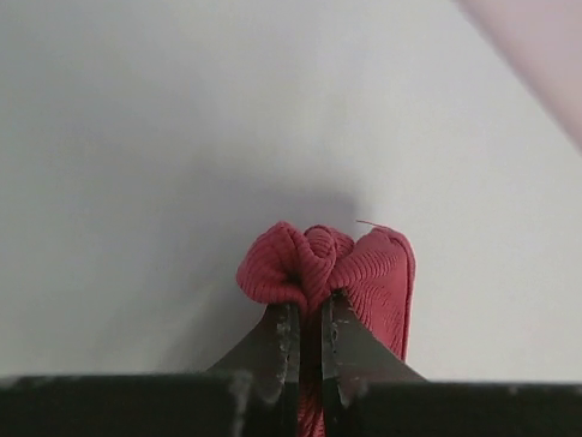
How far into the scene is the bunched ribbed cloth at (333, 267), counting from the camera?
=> Approximately 128 mm.
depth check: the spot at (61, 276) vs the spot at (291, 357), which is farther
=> I think the spot at (61, 276).
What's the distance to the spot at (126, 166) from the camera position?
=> It's about 131 mm away.
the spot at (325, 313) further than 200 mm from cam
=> Nope
